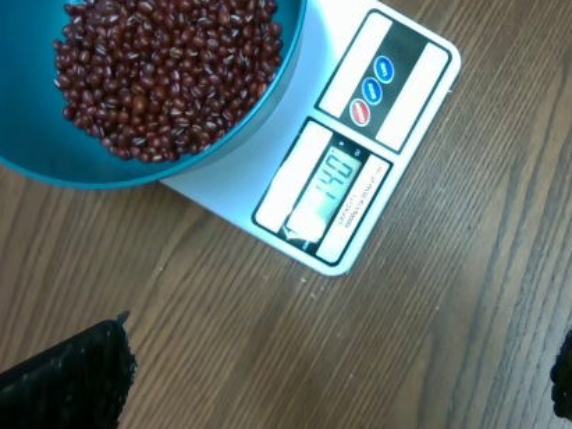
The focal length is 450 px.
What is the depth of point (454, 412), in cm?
25.7
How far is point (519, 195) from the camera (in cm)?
26.7
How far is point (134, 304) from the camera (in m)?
0.272
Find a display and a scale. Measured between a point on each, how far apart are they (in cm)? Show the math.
Display: at (337, 172), depth ≈ 25.6 cm
Scale: at (299, 185), depth ≈ 25.5 cm
Difference across the image ≈ 2.3 cm
Depth difference = 25.6 − 25.5 = 0.1 cm
Straight-line distance = √(difference across the image² + depth difference²) = √(2.3² + 0.1²) = 2.3 cm
